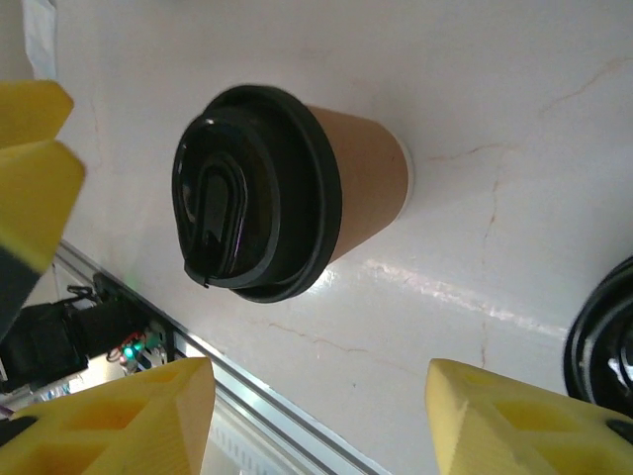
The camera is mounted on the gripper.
Operator: Is it true that the cup at x=368, y=182 is within 50 mm of the gripper's pointing axis? (Y/N)
Robot: Y.
Operator: To line up with the spare black lid at x=605, y=346, should the gripper sidestep left or right?
Robot: Right.
Operator: Advancing 200 mm: do the gripper fingertips pass the cup at x=368, y=182? (Y/N)
Robot: Y.
Operator: In the image, should the spare black lid at x=605, y=346 move up or down to reach the cup at x=368, y=182?
Robot: Up.
